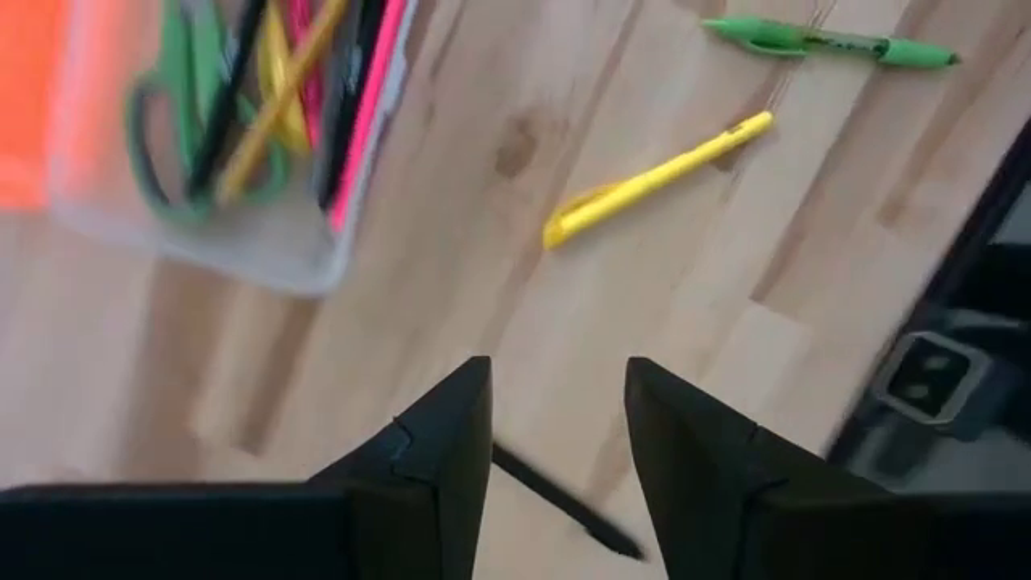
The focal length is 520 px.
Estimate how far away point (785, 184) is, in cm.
28.8
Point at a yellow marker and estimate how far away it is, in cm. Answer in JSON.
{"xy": [606, 200], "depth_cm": 27.5}
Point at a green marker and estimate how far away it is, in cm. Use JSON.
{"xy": [767, 37], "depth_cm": 26.5}
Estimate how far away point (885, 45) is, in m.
0.270
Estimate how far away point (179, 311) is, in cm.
28.3
